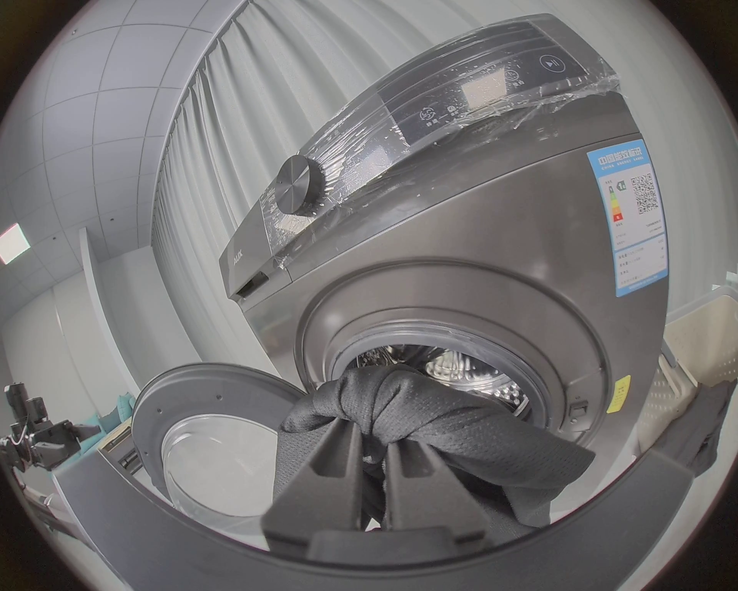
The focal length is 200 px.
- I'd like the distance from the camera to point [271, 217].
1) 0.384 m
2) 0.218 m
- 2) 0.218 m
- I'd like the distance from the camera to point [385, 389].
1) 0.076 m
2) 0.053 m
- 1) 0.076 m
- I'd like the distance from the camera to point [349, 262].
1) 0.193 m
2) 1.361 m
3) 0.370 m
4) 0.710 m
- 1) 0.193 m
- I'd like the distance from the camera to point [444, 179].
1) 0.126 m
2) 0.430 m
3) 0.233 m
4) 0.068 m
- 1) 0.126 m
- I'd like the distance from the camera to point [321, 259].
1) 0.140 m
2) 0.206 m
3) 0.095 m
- 2) 0.206 m
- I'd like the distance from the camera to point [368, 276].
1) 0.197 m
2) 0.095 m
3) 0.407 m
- 1) 0.197 m
